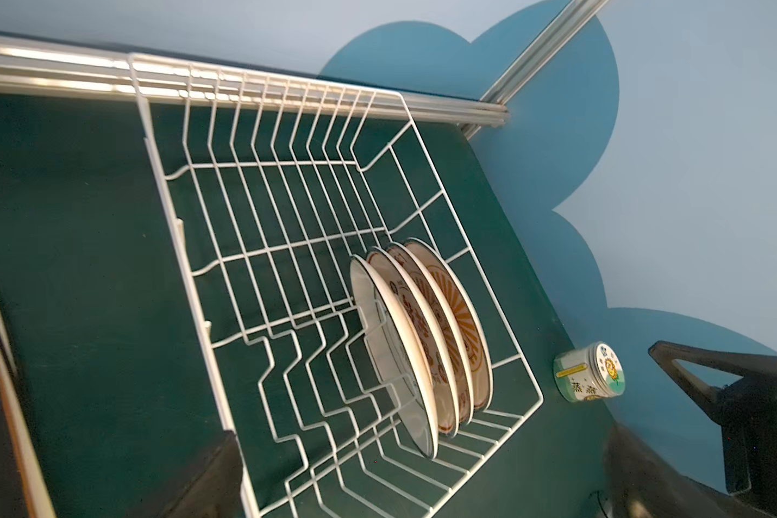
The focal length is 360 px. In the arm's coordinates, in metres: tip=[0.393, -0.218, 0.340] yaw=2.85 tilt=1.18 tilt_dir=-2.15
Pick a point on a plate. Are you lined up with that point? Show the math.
Plate: at (442, 274)
Going straight down, the gripper lands at: (198, 497)
Gap right in the picture ≈ 0.135 m
Gap up in the picture ≈ 0.164 m
Picture right, in the arm's axes = (cos(yaw), sin(yaw)) = (cos(2.85), sin(2.85)) = (-0.958, 0.287)
Picture up, in the arm's axes = (-sin(yaw), cos(yaw)) = (-0.287, -0.958)
Move = gap right * picture right + gap up * picture up = 0.135 * (-0.958, 0.287) + 0.164 * (-0.287, -0.958) = (-0.176, -0.118) m
Goal = tip + move = (0.393, -0.218) + (-0.176, -0.118) = (0.217, -0.336) m
Distance to move = sqrt((-0.176)^2 + (-0.118)^2) = 0.212 m
Lined up (within 0.02 m)? 0.212 >= 0.02, so no
